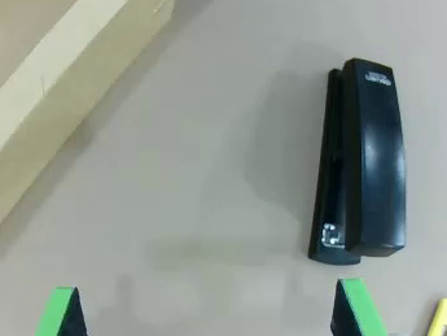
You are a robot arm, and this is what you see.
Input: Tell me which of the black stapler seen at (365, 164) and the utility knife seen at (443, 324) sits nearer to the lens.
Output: The black stapler.
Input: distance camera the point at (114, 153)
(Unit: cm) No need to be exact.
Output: Approximately 26 cm.
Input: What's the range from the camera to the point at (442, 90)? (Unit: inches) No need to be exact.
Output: Approximately 12 in.
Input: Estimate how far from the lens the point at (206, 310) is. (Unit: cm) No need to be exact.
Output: Approximately 26 cm.
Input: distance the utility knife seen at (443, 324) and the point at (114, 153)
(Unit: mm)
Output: Approximately 235 mm.
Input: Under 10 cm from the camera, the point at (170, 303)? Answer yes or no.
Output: No.
